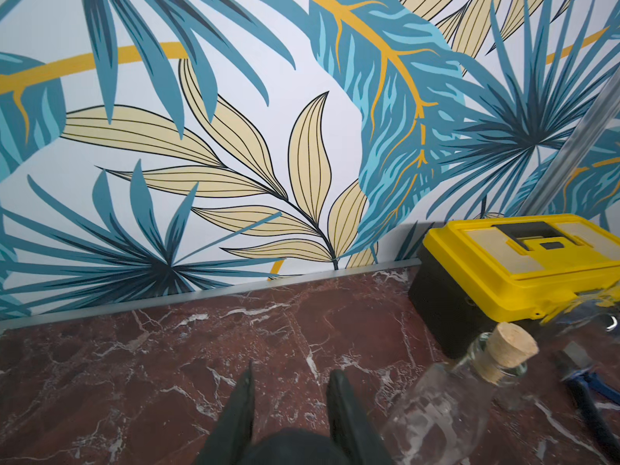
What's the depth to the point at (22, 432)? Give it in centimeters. Approximately 29.7 centimeters.
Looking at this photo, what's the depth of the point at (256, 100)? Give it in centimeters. Approximately 36.5 centimeters.
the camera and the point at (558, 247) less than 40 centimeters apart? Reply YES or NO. NO.
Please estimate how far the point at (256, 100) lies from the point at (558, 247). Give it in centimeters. Approximately 54.3 centimeters.
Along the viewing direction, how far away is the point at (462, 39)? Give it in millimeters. Approximately 428 millimeters.
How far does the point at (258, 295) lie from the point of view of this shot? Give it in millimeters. Approximately 513 millimeters.
